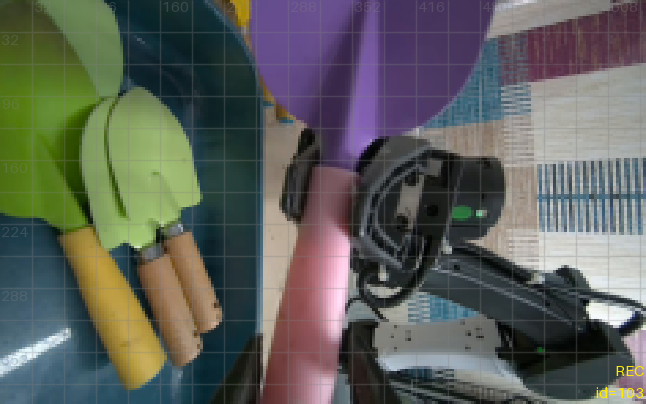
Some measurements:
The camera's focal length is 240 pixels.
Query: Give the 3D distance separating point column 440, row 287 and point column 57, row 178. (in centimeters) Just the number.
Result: 32.8
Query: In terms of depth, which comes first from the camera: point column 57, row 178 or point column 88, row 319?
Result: point column 57, row 178
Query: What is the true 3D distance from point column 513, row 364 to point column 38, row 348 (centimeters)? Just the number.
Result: 45.6
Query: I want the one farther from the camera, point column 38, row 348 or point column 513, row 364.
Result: point column 513, row 364
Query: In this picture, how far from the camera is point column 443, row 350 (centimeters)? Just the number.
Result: 36.9
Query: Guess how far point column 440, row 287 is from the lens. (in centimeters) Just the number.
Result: 26.9
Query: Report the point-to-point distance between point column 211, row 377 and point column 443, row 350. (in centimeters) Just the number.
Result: 32.4
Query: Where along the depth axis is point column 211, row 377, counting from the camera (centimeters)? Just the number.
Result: 21.8
